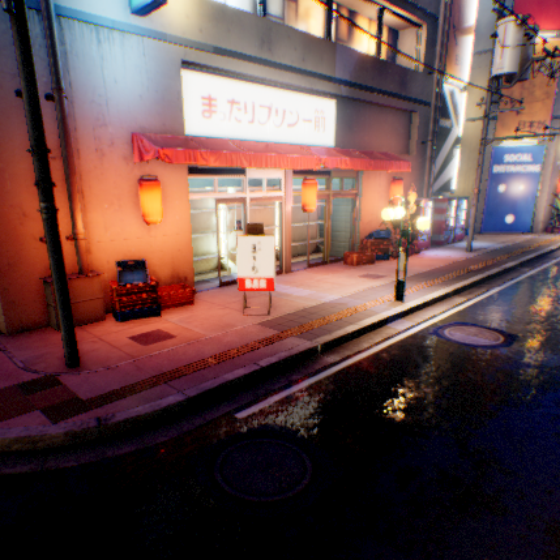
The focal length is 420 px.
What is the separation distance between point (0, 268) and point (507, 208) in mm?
23433

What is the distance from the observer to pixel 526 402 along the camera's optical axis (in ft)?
18.9

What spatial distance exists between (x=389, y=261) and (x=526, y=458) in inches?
448

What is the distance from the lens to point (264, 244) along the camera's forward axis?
890cm

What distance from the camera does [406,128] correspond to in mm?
17786

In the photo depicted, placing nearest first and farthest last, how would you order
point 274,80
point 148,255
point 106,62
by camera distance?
point 106,62, point 148,255, point 274,80

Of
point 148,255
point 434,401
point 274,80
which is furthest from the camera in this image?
point 274,80

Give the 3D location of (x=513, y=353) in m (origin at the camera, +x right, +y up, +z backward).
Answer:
(4.09, -1.32, -7.53)

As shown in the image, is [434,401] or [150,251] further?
[150,251]

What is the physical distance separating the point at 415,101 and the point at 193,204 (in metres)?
10.3

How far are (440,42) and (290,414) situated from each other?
56.3ft

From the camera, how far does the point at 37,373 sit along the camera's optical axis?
19.7 feet

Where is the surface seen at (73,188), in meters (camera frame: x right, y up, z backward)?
(-3.96, 1.72, -7.95)

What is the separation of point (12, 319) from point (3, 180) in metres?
2.55

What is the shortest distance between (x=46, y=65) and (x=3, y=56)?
692 mm

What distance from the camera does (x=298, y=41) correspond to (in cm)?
1228

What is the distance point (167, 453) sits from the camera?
14.7ft

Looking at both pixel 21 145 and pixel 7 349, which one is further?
pixel 21 145

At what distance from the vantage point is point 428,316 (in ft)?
31.6

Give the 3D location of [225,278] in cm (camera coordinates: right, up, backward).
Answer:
(-172, 0, -1278)

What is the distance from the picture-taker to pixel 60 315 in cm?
606

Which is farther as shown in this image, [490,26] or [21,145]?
[490,26]

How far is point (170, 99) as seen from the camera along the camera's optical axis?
9627mm
